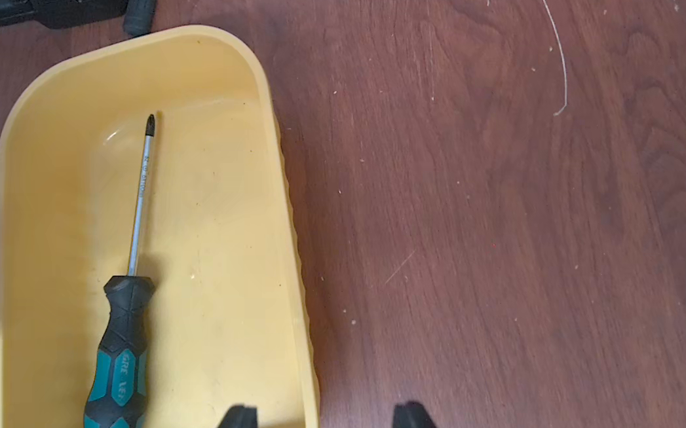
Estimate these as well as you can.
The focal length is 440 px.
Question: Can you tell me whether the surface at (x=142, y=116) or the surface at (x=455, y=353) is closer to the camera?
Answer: surface at (x=455, y=353)

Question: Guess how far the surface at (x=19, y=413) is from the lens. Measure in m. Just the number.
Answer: 0.233

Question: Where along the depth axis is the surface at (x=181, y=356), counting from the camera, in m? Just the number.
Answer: 0.277

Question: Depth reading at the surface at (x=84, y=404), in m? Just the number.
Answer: 0.269

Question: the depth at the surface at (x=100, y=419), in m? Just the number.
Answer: 0.248

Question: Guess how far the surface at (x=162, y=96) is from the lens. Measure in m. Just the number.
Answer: 0.291

